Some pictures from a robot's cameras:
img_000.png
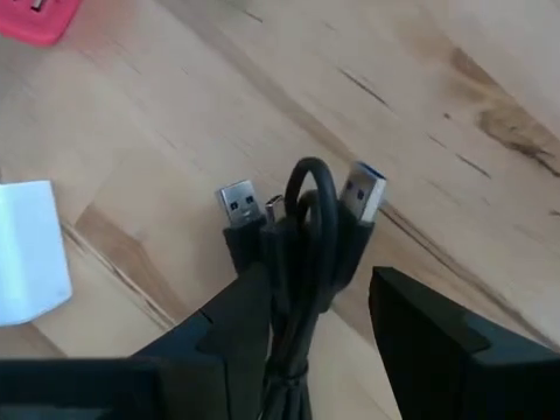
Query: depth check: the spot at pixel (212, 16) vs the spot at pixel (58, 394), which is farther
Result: the spot at pixel (212, 16)
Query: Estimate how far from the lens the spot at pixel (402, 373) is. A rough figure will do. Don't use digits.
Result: eight centimetres
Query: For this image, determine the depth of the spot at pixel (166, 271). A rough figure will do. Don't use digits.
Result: fourteen centimetres
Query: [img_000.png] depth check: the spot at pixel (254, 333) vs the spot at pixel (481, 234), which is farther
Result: the spot at pixel (481, 234)
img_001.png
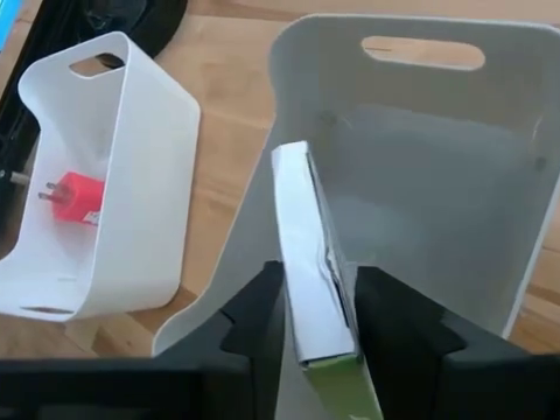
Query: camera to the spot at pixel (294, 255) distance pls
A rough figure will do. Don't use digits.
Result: ten centimetres
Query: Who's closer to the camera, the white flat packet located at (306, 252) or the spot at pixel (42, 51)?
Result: the white flat packet located at (306, 252)
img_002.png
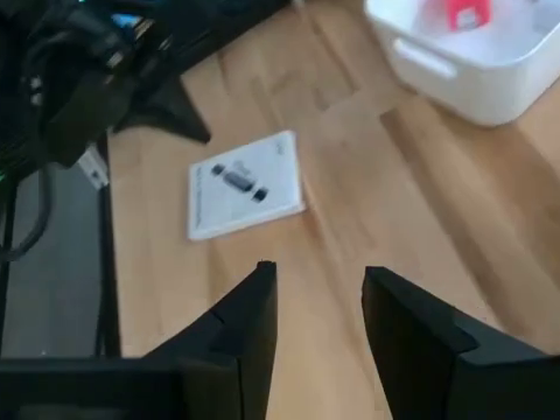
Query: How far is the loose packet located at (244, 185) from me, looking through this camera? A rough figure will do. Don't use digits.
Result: thirty-six centimetres
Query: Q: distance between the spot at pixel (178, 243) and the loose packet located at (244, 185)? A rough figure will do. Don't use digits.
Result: ten centimetres
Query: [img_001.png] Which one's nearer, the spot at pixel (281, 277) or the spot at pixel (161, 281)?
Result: the spot at pixel (281, 277)
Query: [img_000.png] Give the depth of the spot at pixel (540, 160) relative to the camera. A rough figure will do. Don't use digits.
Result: eleven centimetres
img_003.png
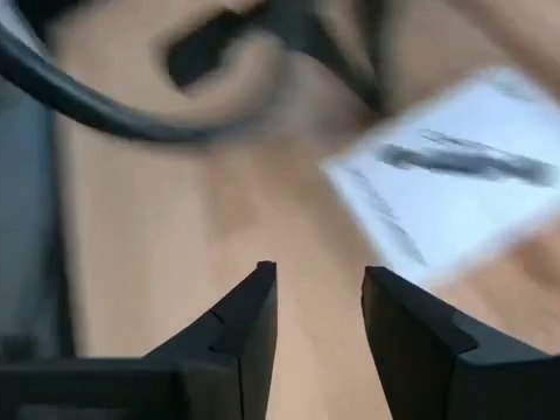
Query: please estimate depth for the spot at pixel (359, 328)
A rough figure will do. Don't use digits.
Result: nineteen centimetres
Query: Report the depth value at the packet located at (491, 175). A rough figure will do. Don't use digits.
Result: twenty centimetres
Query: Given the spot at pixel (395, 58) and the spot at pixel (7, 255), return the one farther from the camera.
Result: the spot at pixel (7, 255)
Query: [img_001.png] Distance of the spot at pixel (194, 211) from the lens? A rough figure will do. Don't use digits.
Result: thirty centimetres
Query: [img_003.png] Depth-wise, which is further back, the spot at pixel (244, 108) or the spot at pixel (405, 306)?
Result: the spot at pixel (244, 108)
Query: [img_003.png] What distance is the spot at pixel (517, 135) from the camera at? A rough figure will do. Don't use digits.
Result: twenty centimetres
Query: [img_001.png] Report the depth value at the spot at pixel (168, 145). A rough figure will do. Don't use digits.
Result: twenty-eight centimetres
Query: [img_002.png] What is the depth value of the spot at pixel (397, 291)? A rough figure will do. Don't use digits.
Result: eight centimetres
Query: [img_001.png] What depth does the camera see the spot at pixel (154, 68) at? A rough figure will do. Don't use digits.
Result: twenty-seven centimetres
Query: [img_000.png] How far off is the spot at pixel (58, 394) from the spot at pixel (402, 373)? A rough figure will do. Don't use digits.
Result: seven centimetres
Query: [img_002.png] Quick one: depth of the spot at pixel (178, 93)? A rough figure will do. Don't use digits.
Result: twenty-nine centimetres
